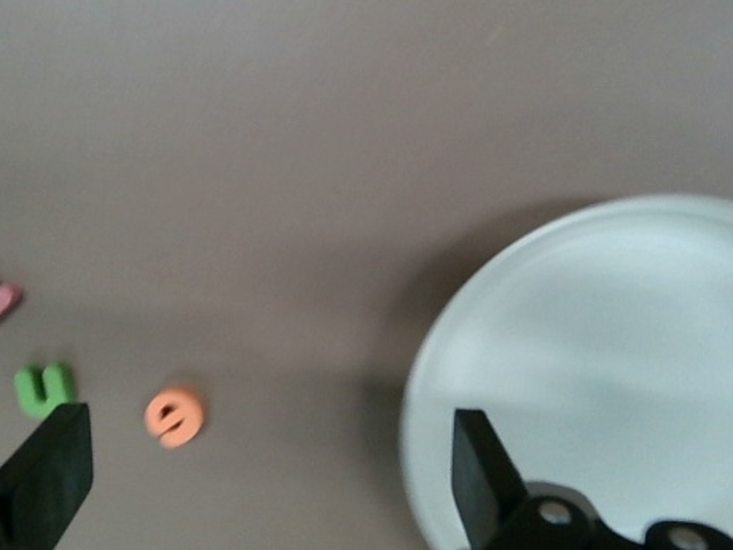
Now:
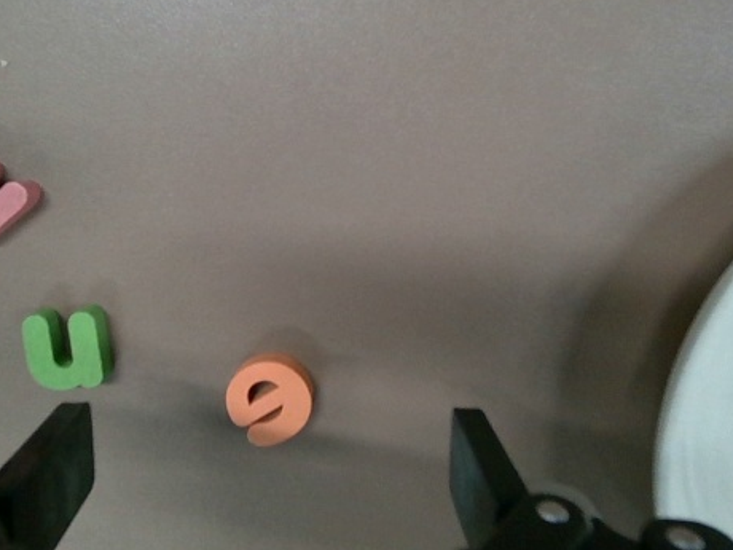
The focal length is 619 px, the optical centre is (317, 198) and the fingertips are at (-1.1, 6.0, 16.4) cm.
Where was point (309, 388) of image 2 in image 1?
[200, 407]
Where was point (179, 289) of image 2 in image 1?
[112, 347]
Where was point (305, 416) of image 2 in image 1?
[198, 426]
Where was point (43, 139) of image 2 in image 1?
[20, 257]
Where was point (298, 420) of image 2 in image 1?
[193, 428]
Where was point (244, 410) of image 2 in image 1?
[157, 424]
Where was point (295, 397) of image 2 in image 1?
[191, 414]
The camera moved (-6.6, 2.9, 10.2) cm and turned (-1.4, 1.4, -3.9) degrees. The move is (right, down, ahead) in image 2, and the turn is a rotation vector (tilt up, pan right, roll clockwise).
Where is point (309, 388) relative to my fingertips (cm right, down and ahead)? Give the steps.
In image 1: (200, 407)
Lens distortion: small
With the camera's turn undone = (200, 407) rotated by (1.4, -1.4, 3.9) degrees = (172, 382)
Disparity in x = 172 - 309 = -137 px
Pixels from centre = 172 - 317 = -145 px
Depth = (focal length * move right - pixels from centre * move ahead) / disparity = (619 * (-6.6) - (-145) * 10.2) / (-137) = (-4085.4 - (-1479)) / (-137) = -2606.4 / (-137) = 19.0 cm
Right of the camera = (x - centre x) * depth / focal length = (309 - 317) * 19.0 / 619 = -0.2 cm
Down from the camera = (y - centre y) * depth / focal length = (388 - 198) * 19.0 / 619 = 5.8 cm
Offset = (right, down, depth) - fingertips = (-0.2, 5.8, 19.0) - (-1.1, 6.0, 16.4) = (0.9, -0.2, 2.6) cm
Between the fingers? no
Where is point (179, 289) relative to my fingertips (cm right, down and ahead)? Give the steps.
In image 1: (112, 347)
Lens distortion: small
With the camera's turn undone = (112, 347) rotated by (1.4, -1.4, 3.9) degrees = (87, 317)
Disparity in x = 87 - 179 = -92 px
Pixels from centre = 87 - 317 = -230 px
Depth = (focal length * move right - pixels from centre * move ahead) / disparity = (619 * (-6.6) - (-230) * 10.2) / (-92) = (-4085.4 - (-2346)) / (-92) = -1739.4 / (-92) = 18.9 cm
Right of the camera = (x - centre x) * depth / focal length = (179 - 317) * 18.9 / 619 = -4.2 cm
Down from the camera = (y - centre y) * depth / focal length = (289 - 198) * 18.9 / 619 = 2.8 cm
Offset = (right, down, depth) - fingertips = (-4.2, 2.8, 18.9) - (-1.1, 6.0, 16.4) = (-3.1, -3.2, 2.5) cm
Between the fingers? no
